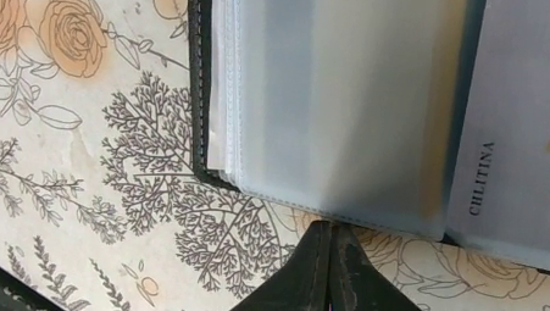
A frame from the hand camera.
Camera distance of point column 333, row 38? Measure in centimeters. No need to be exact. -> roughly 12 centimeters
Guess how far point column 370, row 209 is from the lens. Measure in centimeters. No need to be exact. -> roughly 13 centimeters
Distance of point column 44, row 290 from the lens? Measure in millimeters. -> roughly 229 millimeters
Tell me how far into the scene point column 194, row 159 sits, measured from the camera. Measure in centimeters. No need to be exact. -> roughly 17 centimeters
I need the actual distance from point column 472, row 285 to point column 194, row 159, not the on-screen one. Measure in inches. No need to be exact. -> roughly 4 inches
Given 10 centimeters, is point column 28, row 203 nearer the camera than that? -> no
